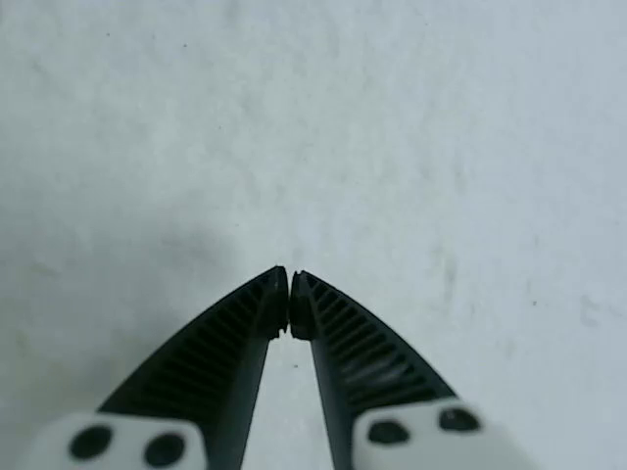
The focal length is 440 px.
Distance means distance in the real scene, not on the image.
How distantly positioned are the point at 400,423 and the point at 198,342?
1.90 inches

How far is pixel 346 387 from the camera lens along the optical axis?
0.089m

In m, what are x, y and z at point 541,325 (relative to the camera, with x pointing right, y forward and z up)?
(0.112, 0.214, -0.047)

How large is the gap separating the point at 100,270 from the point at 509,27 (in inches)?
8.79

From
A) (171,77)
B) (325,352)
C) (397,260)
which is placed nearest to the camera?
(325,352)

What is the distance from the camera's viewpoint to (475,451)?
2.82 inches

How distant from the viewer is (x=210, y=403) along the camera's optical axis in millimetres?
85

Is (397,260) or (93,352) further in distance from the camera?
(397,260)

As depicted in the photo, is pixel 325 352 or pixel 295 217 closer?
pixel 325 352

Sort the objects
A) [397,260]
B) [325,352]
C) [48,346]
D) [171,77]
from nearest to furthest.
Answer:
[325,352]
[48,346]
[171,77]
[397,260]

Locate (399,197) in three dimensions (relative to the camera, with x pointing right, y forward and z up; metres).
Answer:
(0.039, 0.190, 0.013)

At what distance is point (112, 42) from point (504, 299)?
0.192 meters

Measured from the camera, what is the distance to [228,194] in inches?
6.33

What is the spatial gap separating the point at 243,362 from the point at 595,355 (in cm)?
20.8

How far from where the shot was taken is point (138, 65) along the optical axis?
0.505ft

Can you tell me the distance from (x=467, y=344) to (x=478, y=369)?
0.012 meters

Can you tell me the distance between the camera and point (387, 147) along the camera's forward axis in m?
0.191

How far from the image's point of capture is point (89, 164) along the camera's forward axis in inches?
5.67

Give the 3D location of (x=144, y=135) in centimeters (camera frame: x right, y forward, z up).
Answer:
(-5.5, 15.2, 3.2)

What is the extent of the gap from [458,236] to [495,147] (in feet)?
0.166

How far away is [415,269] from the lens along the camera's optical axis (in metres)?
0.189

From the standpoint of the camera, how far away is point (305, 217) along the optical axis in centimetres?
17.1
